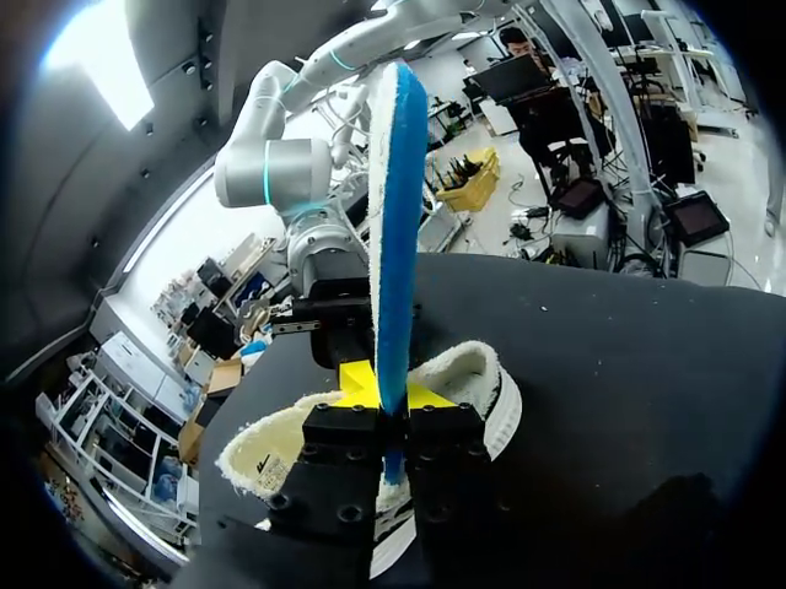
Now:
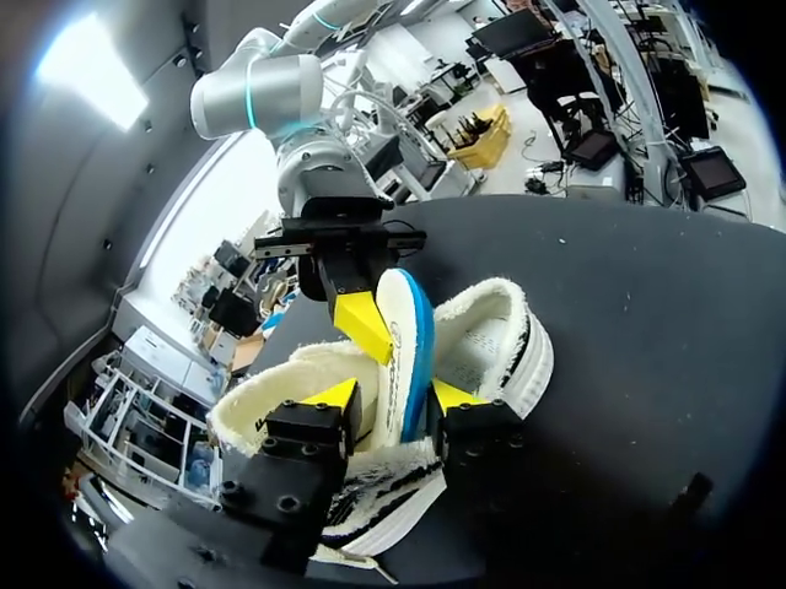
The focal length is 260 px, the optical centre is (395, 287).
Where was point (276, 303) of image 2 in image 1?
[257, 330]
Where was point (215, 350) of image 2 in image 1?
[190, 367]
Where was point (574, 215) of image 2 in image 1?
[556, 282]
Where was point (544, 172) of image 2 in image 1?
[530, 217]
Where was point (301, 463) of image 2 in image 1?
on the gripper
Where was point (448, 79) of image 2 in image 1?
[443, 117]
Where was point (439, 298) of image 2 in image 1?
[424, 357]
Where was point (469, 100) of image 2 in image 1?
[461, 140]
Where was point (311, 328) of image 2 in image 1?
[300, 371]
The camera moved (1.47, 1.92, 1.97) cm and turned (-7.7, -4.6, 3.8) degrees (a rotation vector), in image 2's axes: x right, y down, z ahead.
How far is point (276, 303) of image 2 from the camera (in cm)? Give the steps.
In image 1: (257, 330)
Lens distortion: too large to triangulate
Depth ≈ 136.5 cm
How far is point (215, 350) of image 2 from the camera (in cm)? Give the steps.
In image 1: (190, 367)
Lens distortion: too large to triangulate
Depth ≈ 308.0 cm
